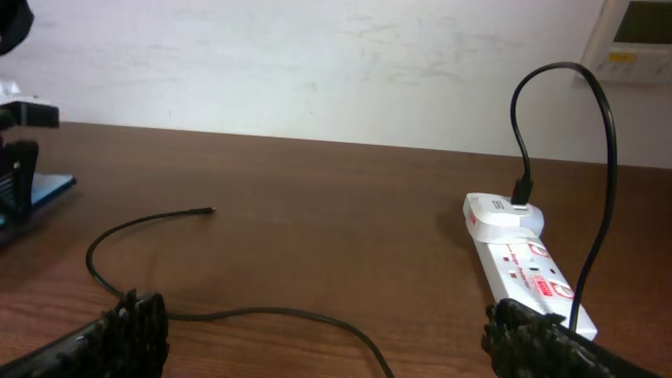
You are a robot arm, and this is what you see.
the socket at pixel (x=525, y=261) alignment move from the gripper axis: Right by 18 centimeters / down by 13 centimeters.
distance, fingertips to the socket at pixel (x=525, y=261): 30 centimeters.
